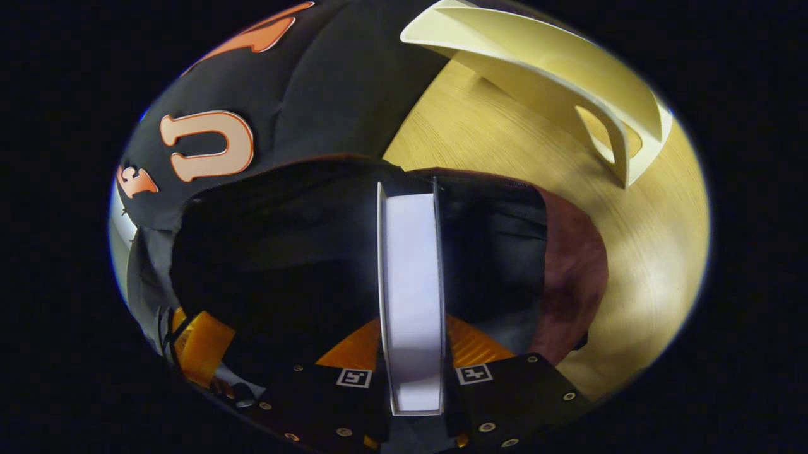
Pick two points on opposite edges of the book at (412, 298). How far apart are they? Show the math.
Real span ~ 3.7 cm
Edge pixels: (379, 300), (444, 298)
Span in the image = sqrt((444 - 379)**2 + (300 - 298)**2) = 65 px
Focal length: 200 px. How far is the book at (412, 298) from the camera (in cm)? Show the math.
Distance from the camera = focal length * real span / span in the image = 200 * 3.7 / 65 = 11.4 cm
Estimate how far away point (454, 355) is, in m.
0.081
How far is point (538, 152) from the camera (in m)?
0.190
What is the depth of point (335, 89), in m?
0.300
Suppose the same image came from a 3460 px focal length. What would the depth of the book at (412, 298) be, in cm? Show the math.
Distance from the camera = focal length * real span / span in the image = 3460 * 3.7 / 65 = 197.0 cm
